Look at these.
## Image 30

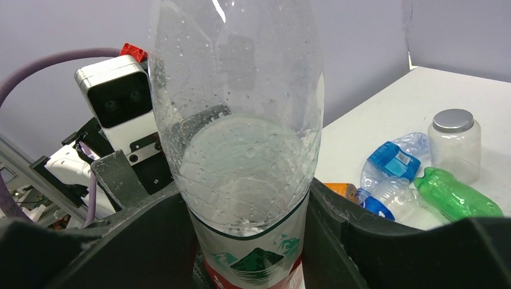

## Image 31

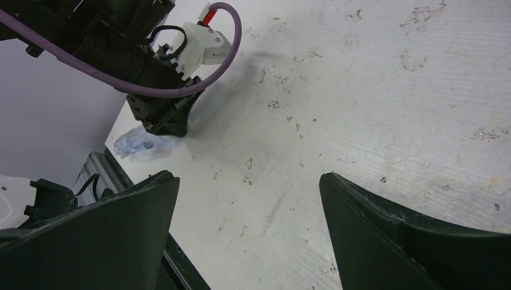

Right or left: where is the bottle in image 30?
right

